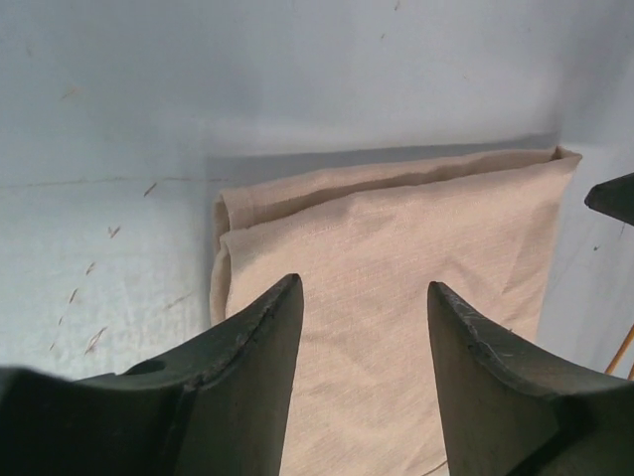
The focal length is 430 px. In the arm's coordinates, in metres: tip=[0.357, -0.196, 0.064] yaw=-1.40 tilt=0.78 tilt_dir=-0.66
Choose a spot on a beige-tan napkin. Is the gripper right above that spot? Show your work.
Beige-tan napkin: at (381, 228)
Going straight down, the gripper lands at: (298, 247)
Error right in the picture ≈ 0.044 m
Error up in the picture ≈ 0.000 m
Picture right, in the arm's axes = (cos(yaw), sin(yaw)) = (cos(-1.40), sin(-1.40)) = (0.170, -0.985)
Picture up, in the arm's axes = (-sin(yaw), cos(yaw)) = (0.985, 0.170)
Move = error right · picture right + error up · picture up = 0.044 · (0.170, -0.985) + 0.000 · (0.985, 0.170) = (0.007, -0.043) m
Goal = tip + move = (0.357, -0.196) + (0.007, -0.043) = (0.364, -0.239) m
Distance to move = √(0.007² + (-0.043)²) = 0.044 m
Lined up (within 0.02 m)? 0.044 ≥ 0.02, so no
